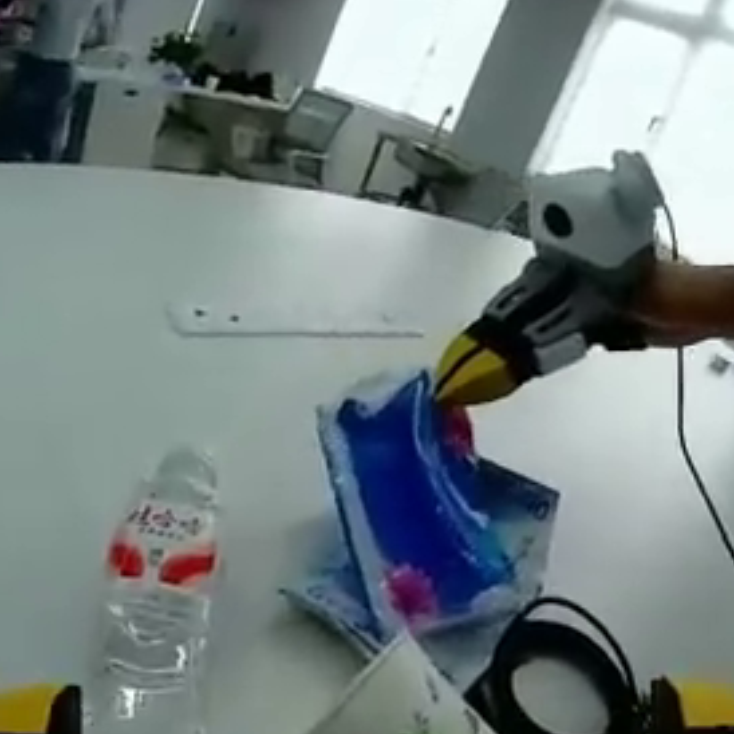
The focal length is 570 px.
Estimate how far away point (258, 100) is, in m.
2.921
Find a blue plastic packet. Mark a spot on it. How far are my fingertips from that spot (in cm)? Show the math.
Where the fingertips would meet: pixel (355, 659), depth ≈ 12.4 cm
Blue plastic packet: pixel (432, 561), depth ≈ 29.4 cm
Ahead = object depth - fingertip depth = 29.4 - 12.4 = 17.0 cm
Right of the fingertips ≈ 3.8 cm
Down from the fingertips ≈ 1.3 cm
Distance = sqrt(ahead^2 + right^2 + down^2) = sqrt(17.0^2 + 3.8^2 + 1.3^2) = 17.5 cm
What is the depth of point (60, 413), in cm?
33.2
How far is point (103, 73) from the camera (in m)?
2.375
